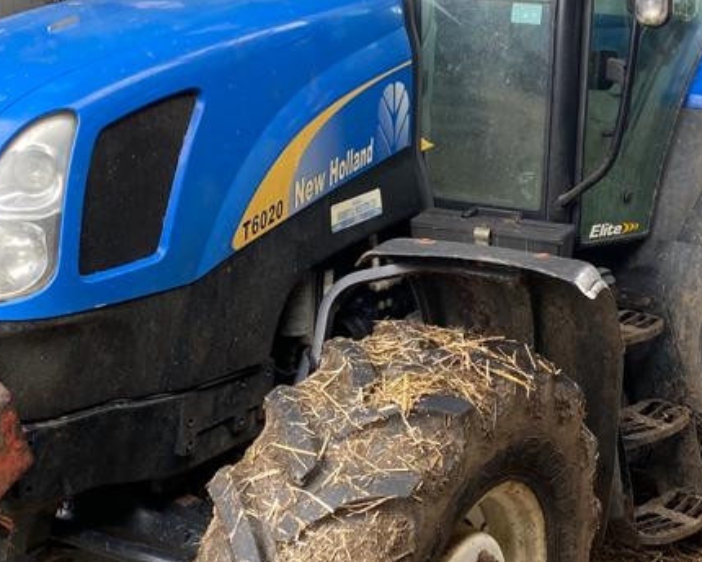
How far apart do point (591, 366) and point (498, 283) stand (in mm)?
311

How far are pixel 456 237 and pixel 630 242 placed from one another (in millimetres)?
721

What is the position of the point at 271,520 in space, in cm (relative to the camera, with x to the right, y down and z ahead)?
(-14, 42, 238)

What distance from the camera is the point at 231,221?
2.78 m

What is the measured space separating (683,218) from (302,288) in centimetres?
130

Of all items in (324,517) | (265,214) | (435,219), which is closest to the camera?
(324,517)

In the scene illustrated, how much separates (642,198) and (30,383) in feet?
6.39

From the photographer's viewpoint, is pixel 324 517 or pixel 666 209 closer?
pixel 324 517

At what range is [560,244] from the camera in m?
3.29

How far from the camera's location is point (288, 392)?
8.50 ft

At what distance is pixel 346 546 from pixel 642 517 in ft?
4.92

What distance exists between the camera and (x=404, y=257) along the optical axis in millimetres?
2945

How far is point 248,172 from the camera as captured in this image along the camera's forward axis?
2801 mm

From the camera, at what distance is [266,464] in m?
2.46

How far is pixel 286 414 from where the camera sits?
252 centimetres

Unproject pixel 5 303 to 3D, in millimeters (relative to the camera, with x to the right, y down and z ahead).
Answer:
(-626, 39, 2485)

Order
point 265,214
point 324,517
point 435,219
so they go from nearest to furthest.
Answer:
1. point 324,517
2. point 265,214
3. point 435,219

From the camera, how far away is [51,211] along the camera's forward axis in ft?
8.14

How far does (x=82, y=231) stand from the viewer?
2511 mm

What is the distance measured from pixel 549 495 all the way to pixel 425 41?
1.19 meters

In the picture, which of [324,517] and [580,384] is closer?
[324,517]

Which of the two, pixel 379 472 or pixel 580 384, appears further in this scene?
pixel 580 384

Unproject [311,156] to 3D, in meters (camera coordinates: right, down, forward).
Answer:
(-0.09, -0.27, 2.96)
